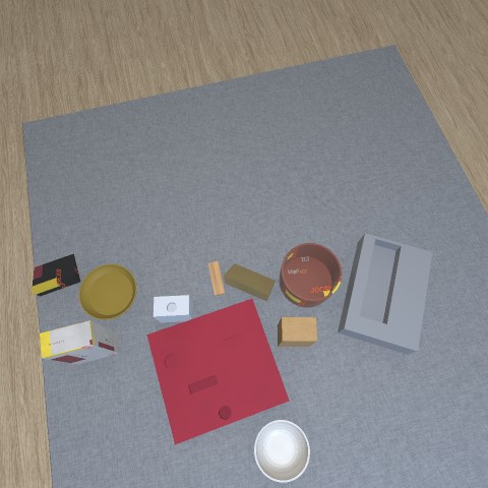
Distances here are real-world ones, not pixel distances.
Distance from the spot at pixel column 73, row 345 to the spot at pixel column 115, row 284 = 19.2 cm
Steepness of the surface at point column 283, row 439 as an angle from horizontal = 1°
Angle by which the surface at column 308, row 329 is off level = 0°
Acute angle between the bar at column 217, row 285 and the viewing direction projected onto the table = 13°
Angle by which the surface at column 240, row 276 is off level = 50°
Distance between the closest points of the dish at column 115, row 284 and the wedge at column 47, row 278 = 1.4 cm
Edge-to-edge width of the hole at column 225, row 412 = 2.2 cm
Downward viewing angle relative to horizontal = 69°
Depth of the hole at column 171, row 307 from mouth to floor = 0.8 cm
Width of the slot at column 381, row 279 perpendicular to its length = 5.0 cm
